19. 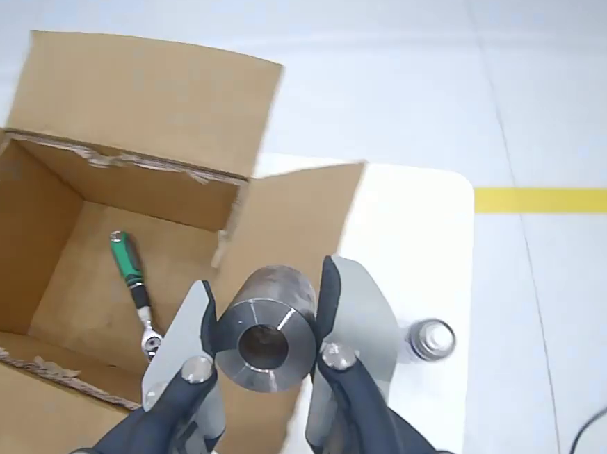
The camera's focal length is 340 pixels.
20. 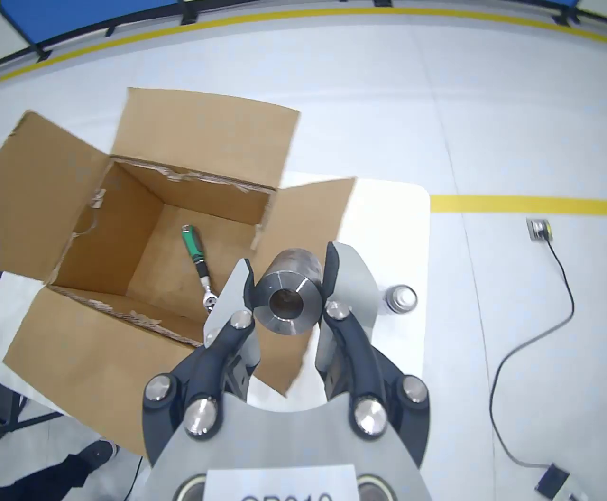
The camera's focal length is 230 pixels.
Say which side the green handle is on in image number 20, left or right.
Left.
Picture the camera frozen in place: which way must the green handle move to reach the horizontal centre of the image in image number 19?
Right.
